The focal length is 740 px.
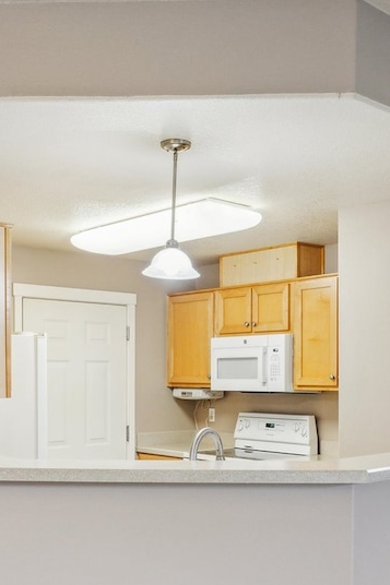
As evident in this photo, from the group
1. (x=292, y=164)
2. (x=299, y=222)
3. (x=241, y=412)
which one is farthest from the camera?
(x=241, y=412)

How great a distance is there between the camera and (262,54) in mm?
2332

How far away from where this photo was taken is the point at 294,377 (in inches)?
180

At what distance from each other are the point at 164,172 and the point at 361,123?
94 centimetres

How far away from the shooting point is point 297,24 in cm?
234

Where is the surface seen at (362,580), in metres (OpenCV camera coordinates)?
(0.52, 0.90, 2.22)

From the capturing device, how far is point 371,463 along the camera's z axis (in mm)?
2344

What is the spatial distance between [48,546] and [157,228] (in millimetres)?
1855

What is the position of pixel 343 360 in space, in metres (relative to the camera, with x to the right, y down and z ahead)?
(0.78, 0.36, 3.88)

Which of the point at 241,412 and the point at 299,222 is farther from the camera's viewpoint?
the point at 241,412

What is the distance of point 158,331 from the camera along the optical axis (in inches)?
223

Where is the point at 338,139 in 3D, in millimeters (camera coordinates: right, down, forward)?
(511, -542, 2711)

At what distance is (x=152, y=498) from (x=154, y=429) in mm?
3326

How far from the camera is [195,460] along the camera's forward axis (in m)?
2.76

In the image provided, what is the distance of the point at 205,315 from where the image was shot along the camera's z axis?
5314mm

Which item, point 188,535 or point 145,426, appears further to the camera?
point 145,426

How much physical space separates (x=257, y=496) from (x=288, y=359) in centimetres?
240

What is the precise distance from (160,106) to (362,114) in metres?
0.65

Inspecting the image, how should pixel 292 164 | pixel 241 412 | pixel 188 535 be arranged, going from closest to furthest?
pixel 188 535 < pixel 292 164 < pixel 241 412

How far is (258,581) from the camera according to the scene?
86.7 inches

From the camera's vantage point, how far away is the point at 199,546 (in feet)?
7.28

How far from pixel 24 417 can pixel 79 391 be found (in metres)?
1.67
